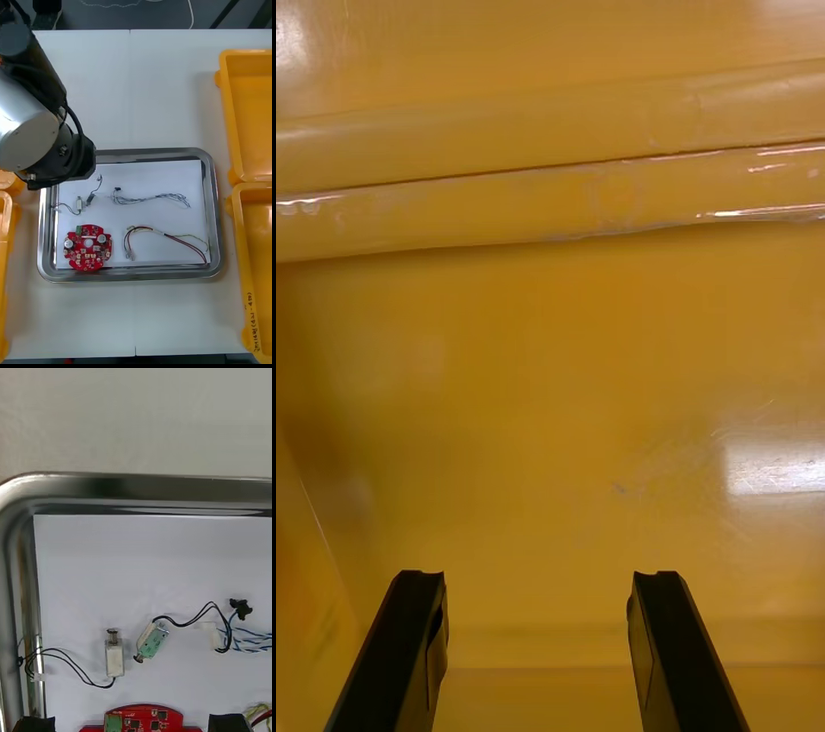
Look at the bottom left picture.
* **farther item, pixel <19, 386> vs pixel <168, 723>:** pixel <168, 723>
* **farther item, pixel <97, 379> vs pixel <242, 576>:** pixel <242, 576>
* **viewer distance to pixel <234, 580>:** 208 mm
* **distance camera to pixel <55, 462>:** 183 mm
